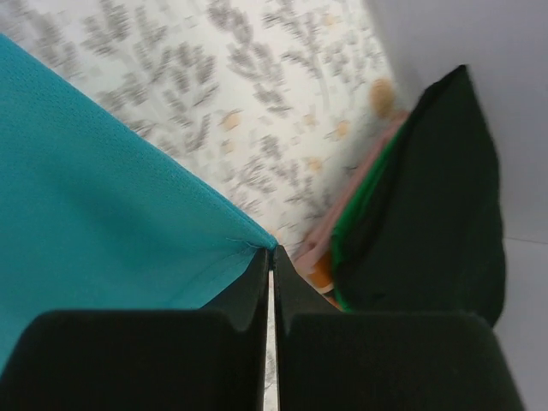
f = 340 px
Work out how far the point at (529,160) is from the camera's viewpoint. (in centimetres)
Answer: 35.7 centimetres
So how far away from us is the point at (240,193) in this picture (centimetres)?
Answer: 25.8 centimetres
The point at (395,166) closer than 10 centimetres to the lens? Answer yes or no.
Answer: no
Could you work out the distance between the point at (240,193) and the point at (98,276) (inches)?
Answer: 4.6 inches
